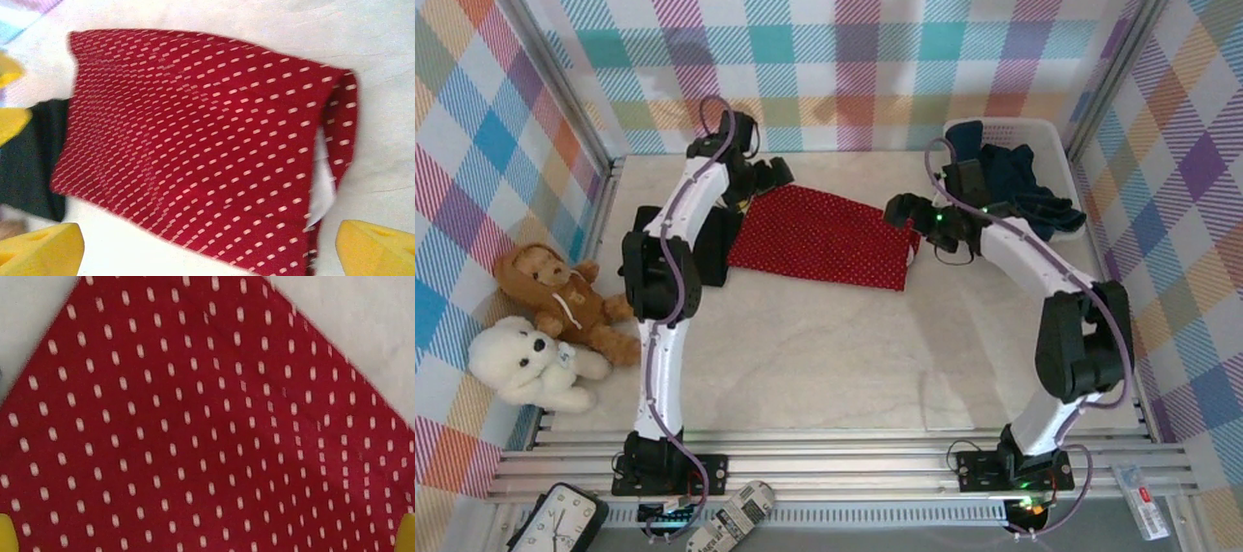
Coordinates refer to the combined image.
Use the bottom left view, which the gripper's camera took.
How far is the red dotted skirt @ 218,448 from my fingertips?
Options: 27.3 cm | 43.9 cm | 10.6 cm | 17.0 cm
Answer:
10.6 cm
